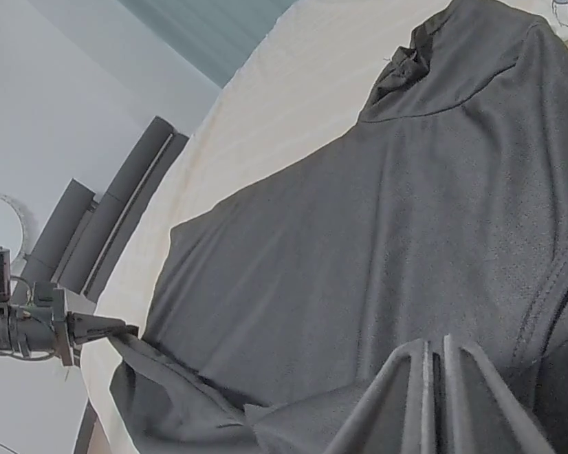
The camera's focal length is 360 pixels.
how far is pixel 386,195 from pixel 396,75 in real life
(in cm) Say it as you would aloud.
twelve centimetres
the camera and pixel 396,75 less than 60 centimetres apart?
yes
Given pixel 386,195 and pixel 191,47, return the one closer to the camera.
pixel 386,195
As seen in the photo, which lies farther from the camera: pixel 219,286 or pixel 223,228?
pixel 223,228
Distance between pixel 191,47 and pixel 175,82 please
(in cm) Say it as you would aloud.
twenty-six centimetres
